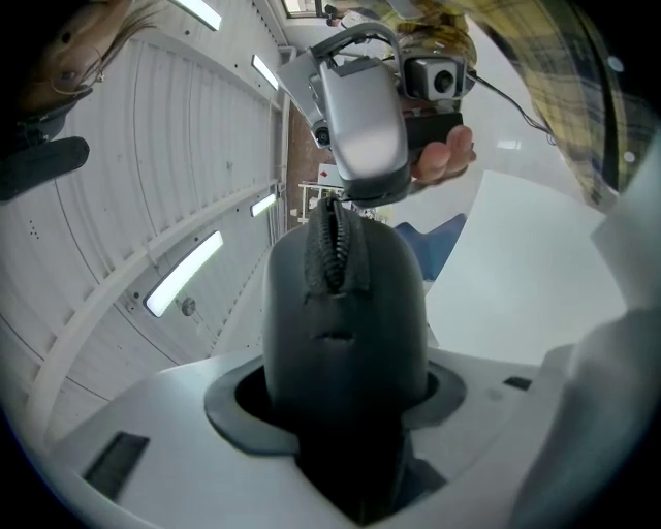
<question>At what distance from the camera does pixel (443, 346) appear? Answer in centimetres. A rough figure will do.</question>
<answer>49 cm</answer>
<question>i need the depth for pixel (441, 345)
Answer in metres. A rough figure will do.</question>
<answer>0.50 m</answer>
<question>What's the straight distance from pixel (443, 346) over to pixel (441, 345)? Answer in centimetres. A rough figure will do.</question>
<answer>1 cm</answer>
